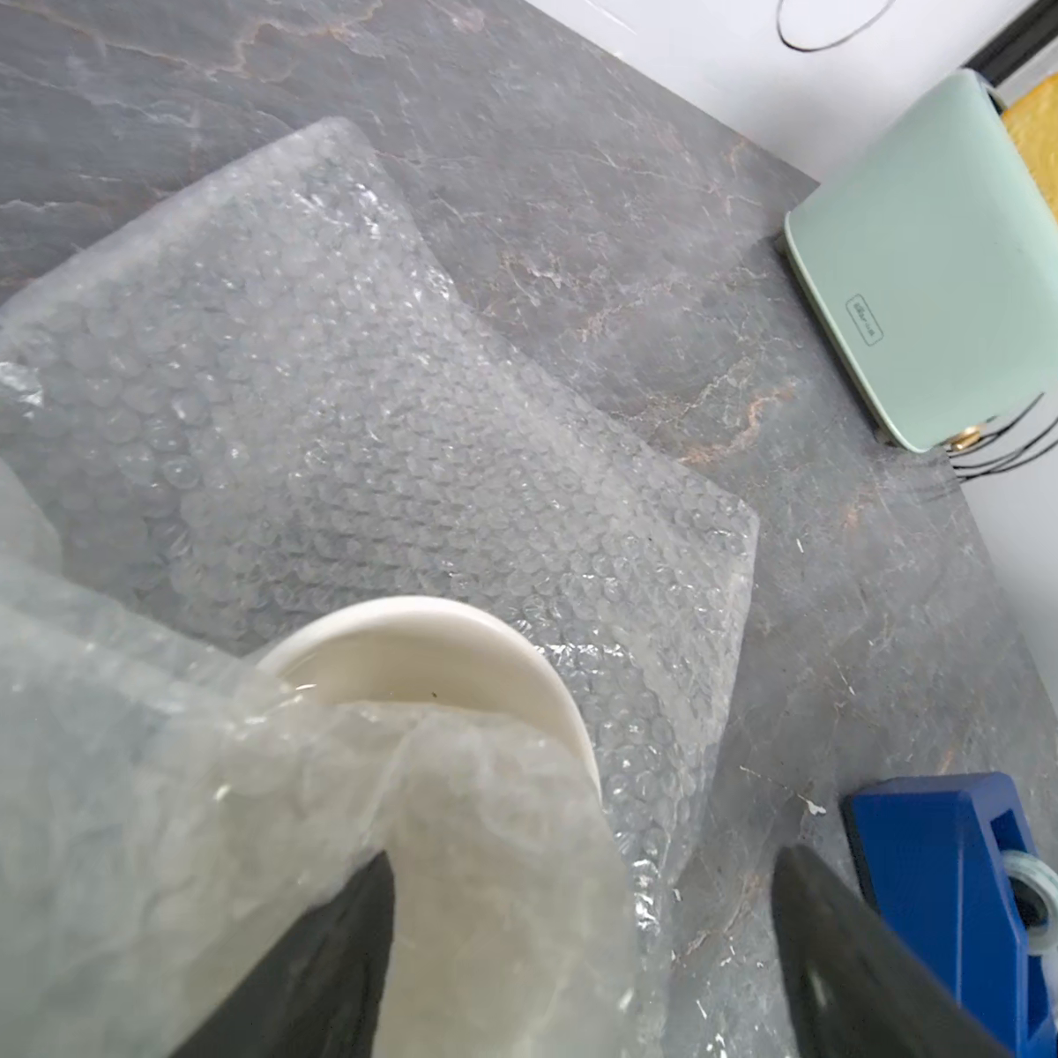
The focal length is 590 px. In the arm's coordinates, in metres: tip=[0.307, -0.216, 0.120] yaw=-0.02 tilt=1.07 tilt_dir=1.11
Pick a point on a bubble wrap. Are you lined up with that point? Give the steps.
Bubble wrap: at (281, 443)
Where the gripper would land if lowered vertically: (344, 855)
Error right in the image ≈ -0.041 m
Error up in the image ≈ 0.118 m
Image right, in the arm's axes = (cos(yaw), sin(yaw)) = (cos(-0.02), sin(-0.02)) = (1.000, -0.020)
Image up, in the arm's axes = (-sin(yaw), cos(yaw)) = (0.020, 1.000)
Move = error right × image right + error up × image up = -0.041 × (1.000, -0.020) + 0.118 × (0.020, 1.000) = (-0.039, 0.119) m
Goal = tip + move = (0.307, -0.216) + (-0.039, 0.119) = (0.268, -0.097) m
Length of the move = √((-0.039)² + 0.119²) = 0.125 m
Lined up (within 0.02 m)? 0.125 ≥ 0.02, so no
